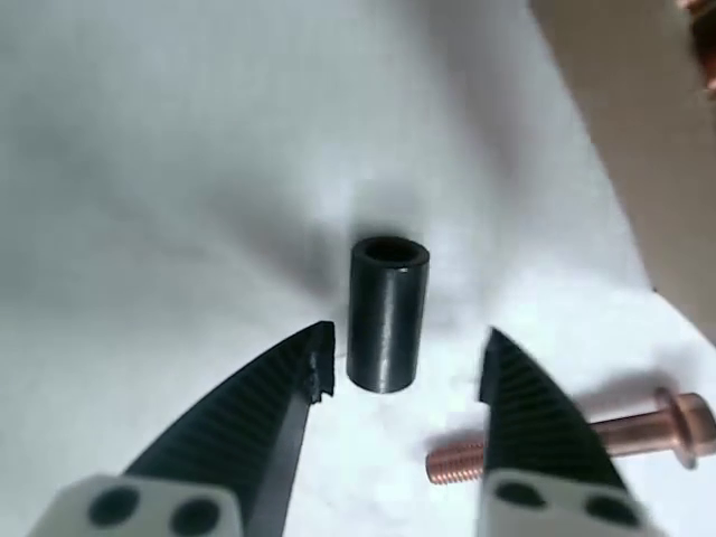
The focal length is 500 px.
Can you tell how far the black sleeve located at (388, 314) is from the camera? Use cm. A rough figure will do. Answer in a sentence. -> The black sleeve located at (388, 314) has a depth from the camera of 12 cm.
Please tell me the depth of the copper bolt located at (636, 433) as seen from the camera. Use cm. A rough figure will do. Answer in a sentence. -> The copper bolt located at (636, 433) is at a depth of 14 cm.
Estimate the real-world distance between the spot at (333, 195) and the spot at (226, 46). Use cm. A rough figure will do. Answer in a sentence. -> Measured point to point, the spot at (333, 195) and the spot at (226, 46) are 4 cm apart.
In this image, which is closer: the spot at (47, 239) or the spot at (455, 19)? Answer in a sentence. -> Comparing how far the spot at (47, 239) and the spot at (455, 19) are from the camera, the nearer is the spot at (455, 19).
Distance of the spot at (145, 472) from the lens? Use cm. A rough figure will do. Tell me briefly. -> The scene depth at the spot at (145, 472) is 9 cm.
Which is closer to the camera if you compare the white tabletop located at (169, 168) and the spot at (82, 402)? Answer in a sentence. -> Between the white tabletop located at (169, 168) and the spot at (82, 402), the one that comes first in depth is the white tabletop located at (169, 168).
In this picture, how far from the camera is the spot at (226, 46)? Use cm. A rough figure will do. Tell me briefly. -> The scene depth at the spot at (226, 46) is 11 cm.
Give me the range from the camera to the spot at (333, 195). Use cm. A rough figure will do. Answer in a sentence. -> In camera coordinates, the spot at (333, 195) has a depth of 12 cm.
